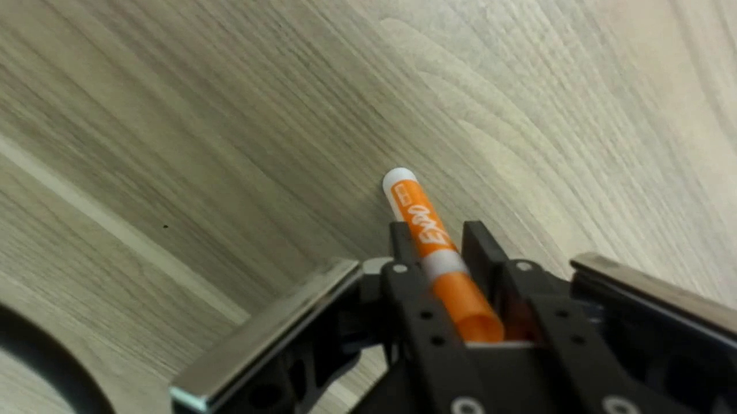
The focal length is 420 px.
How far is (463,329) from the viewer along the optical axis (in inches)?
3.65

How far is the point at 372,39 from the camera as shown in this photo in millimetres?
199

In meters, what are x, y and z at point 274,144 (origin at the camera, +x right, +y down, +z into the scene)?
(-0.049, -0.033, 0.218)

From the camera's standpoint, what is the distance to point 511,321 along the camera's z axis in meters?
0.100

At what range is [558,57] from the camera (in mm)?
207

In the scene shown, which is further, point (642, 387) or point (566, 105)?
point (566, 105)

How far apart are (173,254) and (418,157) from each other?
149 millimetres

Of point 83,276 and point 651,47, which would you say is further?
point 83,276

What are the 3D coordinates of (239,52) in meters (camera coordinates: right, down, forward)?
(-0.061, -0.073, 0.198)

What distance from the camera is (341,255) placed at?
249 mm

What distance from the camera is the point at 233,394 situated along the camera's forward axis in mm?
81

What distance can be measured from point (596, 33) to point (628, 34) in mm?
16

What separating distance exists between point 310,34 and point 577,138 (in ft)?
0.487

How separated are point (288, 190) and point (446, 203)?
0.089 m

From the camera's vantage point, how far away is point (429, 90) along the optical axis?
21.1 centimetres

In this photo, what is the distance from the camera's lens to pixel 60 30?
190 millimetres

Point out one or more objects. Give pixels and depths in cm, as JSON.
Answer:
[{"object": "marker", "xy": [416, 202], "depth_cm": 18.9}]

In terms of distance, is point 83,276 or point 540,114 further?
point 83,276
